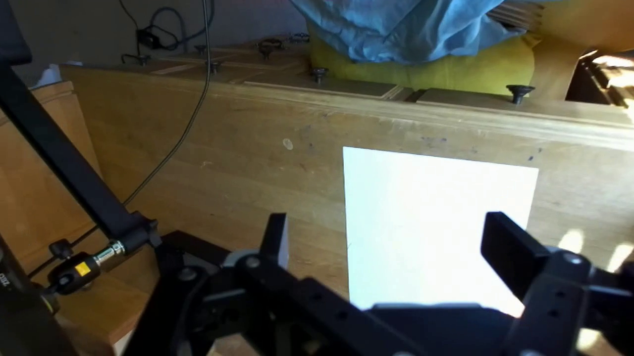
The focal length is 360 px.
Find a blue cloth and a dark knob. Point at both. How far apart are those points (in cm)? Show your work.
Blue cloth: at (403, 31), depth ≈ 39.1 cm
Dark knob: at (520, 90), depth ≈ 41.8 cm
Offset across the image ≈ 15.2 cm
Depth offset = 41.8 - 39.1 = 2.7 cm
Distance = √(offset across the image² + depth offset²) = √(15.2² + 2.7²) = 15.4 cm
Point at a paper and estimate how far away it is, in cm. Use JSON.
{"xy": [421, 198], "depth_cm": 44.7}
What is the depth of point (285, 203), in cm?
56.0
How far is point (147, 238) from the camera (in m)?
0.38
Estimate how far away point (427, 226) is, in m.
0.46
